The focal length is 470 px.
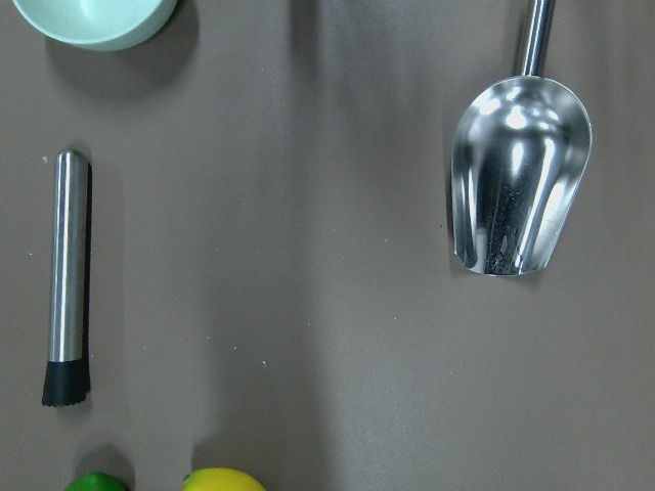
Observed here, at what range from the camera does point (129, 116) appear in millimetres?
400

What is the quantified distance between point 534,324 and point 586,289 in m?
0.05

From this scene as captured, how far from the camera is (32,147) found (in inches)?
15.95

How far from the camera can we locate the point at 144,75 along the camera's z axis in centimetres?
39.9

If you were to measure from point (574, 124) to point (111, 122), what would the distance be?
1.198ft

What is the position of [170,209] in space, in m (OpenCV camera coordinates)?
(-0.132, -0.029, 0.395)

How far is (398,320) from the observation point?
380 millimetres

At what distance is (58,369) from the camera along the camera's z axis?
375 mm

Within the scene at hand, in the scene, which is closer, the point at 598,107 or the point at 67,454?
the point at 598,107

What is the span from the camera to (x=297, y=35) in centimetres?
39.0

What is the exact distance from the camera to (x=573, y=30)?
373 mm

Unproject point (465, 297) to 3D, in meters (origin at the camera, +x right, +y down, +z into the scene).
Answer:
(0.109, 0.042, 0.377)

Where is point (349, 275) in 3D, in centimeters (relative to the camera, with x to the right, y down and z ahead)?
(1.7, 2.6, 38.4)

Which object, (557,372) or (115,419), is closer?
(557,372)

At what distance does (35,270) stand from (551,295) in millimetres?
426

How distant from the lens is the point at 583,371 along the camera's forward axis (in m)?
0.37

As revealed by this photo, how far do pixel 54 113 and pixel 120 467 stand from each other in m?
0.31

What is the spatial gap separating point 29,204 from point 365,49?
31.3cm

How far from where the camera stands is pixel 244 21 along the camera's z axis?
15.51 inches

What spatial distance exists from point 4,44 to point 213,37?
0.19 m
